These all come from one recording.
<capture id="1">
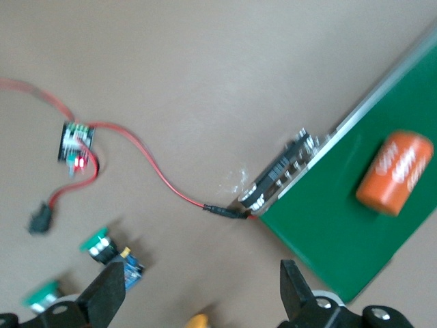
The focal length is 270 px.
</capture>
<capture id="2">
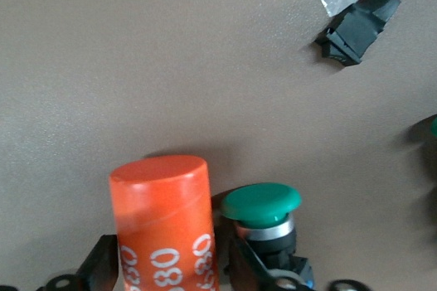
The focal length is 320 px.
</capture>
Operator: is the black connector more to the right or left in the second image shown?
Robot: Right.
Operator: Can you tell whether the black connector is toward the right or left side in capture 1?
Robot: Left.
